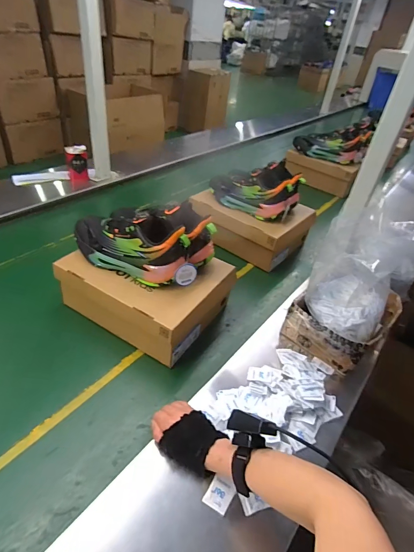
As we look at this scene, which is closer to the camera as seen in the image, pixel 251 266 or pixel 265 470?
pixel 265 470

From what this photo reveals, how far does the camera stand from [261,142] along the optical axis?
198.1cm

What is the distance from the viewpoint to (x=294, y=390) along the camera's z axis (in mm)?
616

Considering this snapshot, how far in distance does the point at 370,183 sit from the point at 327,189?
0.819 metres

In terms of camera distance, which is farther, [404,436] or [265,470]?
[404,436]

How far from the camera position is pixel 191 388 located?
65.7 cm

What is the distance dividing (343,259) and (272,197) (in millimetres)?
268

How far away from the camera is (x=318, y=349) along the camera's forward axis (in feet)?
2.304

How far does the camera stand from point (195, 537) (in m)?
0.441

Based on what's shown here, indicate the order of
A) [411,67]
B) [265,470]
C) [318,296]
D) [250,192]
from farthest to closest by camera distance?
[250,192], [318,296], [411,67], [265,470]

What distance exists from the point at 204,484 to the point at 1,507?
28.9 cm

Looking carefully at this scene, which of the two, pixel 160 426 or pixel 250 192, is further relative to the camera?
pixel 250 192

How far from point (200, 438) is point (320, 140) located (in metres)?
1.359

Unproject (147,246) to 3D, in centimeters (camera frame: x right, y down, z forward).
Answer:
(-11.7, -5.7, 65.1)

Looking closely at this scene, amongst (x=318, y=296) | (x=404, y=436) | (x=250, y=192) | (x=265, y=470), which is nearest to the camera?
(x=265, y=470)

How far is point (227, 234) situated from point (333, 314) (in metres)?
0.416

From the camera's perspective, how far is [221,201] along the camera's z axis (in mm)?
1020

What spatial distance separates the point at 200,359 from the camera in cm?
71.2

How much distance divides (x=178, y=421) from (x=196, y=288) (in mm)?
275

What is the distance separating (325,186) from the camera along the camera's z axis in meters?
1.488

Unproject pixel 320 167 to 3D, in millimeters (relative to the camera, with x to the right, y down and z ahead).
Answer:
(498, -474, 1474)

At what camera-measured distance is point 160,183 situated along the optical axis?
1.337 metres

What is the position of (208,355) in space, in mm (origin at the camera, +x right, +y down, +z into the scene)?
(4, 171, 721)
